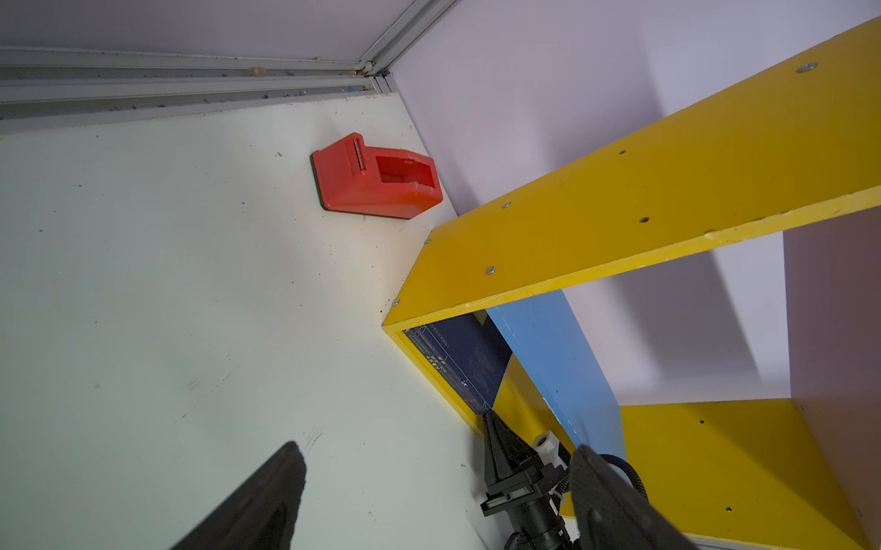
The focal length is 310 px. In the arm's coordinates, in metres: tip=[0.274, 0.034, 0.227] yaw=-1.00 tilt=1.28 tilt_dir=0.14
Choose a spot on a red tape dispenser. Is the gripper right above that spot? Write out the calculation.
Red tape dispenser: at (368, 180)
Spot straight below the gripper: (172, 478)
Offset right in the image ≈ 0.047 m
Offset up in the image ≈ 0.250 m
Image right, in the arm's axes = (cos(yaw), sin(yaw)) = (cos(-1.00), sin(-1.00)) = (0.540, -0.841)
Image up, in the arm's axes = (-sin(yaw), cos(yaw)) = (0.841, 0.540)
Move = offset right × image right + offset up × image up = 0.047 × (0.540, -0.841) + 0.250 × (0.841, 0.540) = (0.236, 0.095) m
Target = tip + move = (0.274, 0.034) + (0.236, 0.095) = (0.510, 0.129) m
Length of the move = √(0.236² + 0.095²) = 0.254 m
Lined up (within 0.02 m)? 0.254 ≥ 0.02, so no
